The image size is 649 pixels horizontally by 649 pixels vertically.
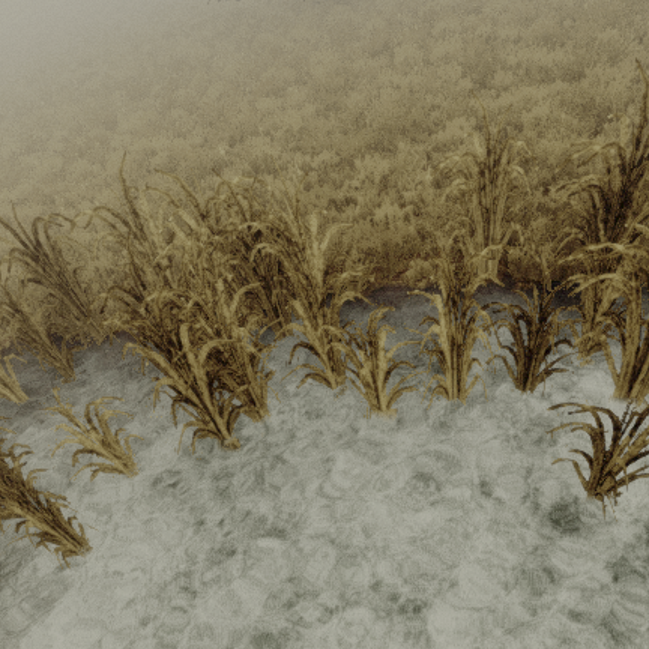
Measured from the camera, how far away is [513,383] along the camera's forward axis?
180 inches

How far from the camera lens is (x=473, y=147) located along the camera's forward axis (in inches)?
263

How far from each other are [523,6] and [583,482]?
11.8 meters

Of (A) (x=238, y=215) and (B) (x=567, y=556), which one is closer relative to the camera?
(B) (x=567, y=556)

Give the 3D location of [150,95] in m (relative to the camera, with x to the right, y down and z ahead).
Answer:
(-5.17, -6.70, 14.55)

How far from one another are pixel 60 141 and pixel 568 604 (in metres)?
15.0

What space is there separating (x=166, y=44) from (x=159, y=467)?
19778 millimetres

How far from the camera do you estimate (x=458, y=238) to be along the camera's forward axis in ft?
18.3

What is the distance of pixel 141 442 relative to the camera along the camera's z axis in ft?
16.0

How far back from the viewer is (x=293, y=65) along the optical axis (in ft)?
44.4

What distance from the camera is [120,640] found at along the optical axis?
347 cm

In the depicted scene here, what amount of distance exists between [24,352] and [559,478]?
6.62 m

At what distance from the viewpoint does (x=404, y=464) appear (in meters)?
4.18

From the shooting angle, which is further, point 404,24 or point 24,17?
point 24,17

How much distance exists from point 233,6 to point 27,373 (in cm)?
2297

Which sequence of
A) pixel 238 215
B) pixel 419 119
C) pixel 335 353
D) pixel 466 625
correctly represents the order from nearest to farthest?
pixel 466 625 → pixel 335 353 → pixel 238 215 → pixel 419 119

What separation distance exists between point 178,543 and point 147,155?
8928mm

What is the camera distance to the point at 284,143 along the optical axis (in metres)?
9.18

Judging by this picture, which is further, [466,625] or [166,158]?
[166,158]

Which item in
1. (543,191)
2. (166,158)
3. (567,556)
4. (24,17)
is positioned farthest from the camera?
(24,17)

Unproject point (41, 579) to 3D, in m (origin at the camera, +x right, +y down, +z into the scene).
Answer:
(-2.50, 2.25, 3.95)

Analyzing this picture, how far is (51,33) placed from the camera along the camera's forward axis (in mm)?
33063

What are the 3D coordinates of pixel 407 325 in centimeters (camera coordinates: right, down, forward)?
(90, 3, 537)
